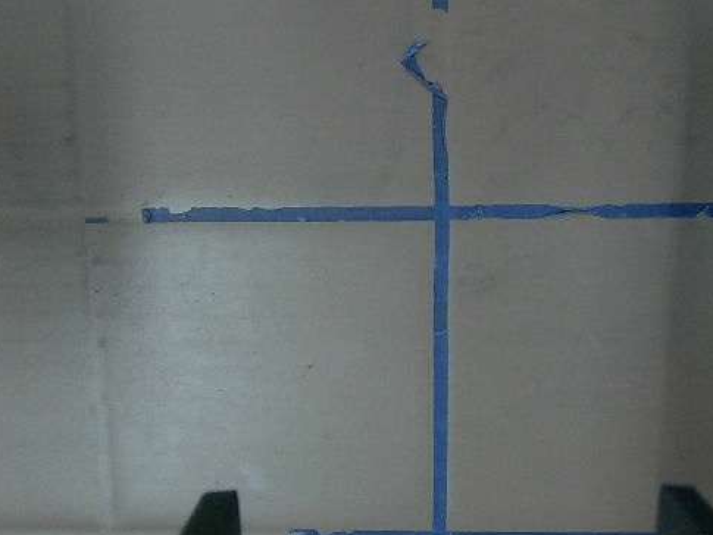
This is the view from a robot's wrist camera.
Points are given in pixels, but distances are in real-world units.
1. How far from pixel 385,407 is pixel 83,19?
34.0 cm
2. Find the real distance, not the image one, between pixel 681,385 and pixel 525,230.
15.8 cm
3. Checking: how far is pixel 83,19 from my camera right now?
46.8 cm
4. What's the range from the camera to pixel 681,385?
46.9 cm
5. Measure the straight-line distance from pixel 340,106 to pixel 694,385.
31.6 cm
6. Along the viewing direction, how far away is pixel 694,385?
46.8 cm
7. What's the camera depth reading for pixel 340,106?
46.1 cm
